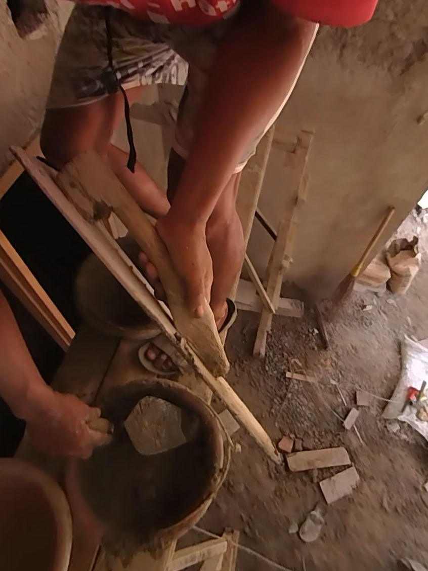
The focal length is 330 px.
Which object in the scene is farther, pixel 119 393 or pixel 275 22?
pixel 119 393

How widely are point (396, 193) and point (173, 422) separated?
7.067 feet

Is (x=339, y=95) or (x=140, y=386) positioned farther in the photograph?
(x=339, y=95)

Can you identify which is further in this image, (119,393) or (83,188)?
(119,393)

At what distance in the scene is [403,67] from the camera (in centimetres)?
158.9

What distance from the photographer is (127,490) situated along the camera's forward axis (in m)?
0.569

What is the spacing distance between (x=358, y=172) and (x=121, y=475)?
2.113 metres

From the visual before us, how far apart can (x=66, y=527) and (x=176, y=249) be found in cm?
45.6

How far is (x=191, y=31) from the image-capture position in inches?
16.55

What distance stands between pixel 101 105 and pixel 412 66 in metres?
1.720

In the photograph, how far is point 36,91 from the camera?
97.5 cm

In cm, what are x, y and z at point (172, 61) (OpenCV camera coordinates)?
(-7.4, -39.5, 57.3)

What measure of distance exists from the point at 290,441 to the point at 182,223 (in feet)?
8.691

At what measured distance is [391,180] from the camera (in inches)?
80.66

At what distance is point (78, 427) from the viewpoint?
0.475 metres

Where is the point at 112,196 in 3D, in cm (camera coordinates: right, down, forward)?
(-11.7, -10.2, 37.4)

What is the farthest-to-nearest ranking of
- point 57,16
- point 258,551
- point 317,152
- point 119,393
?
point 258,551 > point 317,152 > point 57,16 > point 119,393

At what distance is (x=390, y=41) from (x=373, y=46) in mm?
73

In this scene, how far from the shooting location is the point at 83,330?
0.826 metres

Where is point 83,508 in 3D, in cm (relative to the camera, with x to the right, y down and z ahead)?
(-20.6, 35.1, 51.1)

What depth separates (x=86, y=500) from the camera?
52.4 centimetres

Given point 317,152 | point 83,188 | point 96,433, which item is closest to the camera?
point 83,188

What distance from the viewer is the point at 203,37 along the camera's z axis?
41.4 cm
